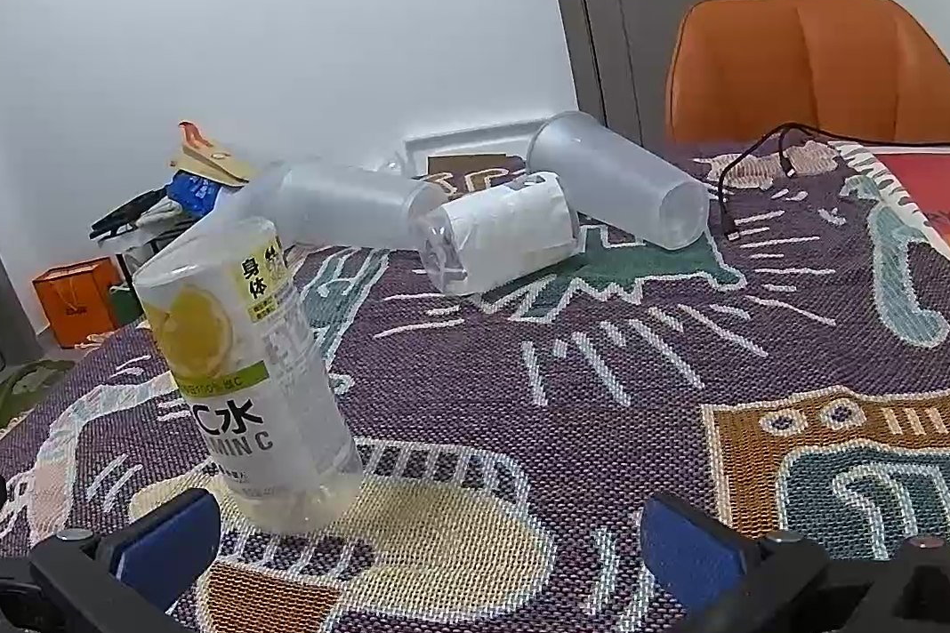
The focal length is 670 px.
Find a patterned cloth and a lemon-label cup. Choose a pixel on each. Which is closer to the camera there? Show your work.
Patterned cloth: at (813, 372), depth ≈ 27.3 cm
Lemon-label cup: at (220, 300), depth ≈ 22.3 cm
Compare the depths: 22.3 < 27.3
Closer to the camera: lemon-label cup
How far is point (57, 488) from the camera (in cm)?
33.7
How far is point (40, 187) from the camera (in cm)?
221.9
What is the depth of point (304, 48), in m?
1.802
